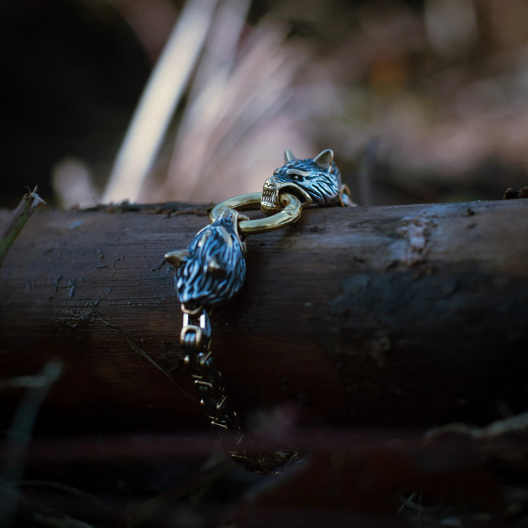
the golden metal ring len: 0.023 metres
